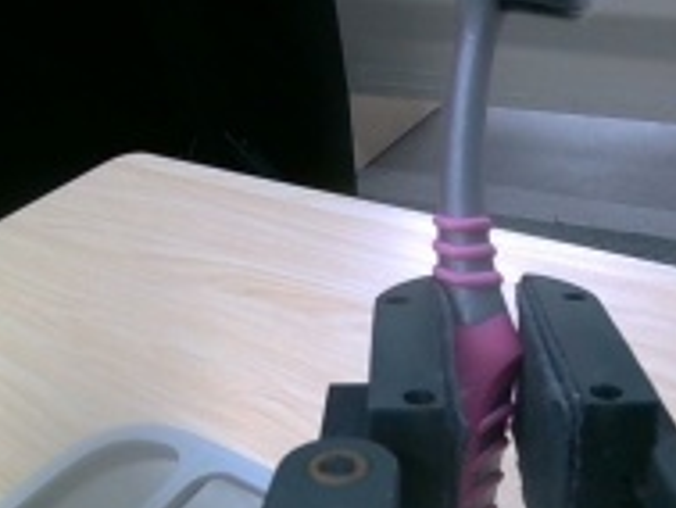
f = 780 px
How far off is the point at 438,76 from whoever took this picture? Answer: ~170cm.
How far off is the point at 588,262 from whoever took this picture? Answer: ~42cm.
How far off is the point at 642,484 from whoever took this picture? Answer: ~7cm.
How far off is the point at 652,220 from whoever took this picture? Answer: ~163cm.
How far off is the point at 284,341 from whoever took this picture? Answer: ~42cm.
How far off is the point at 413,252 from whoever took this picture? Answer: ~46cm.
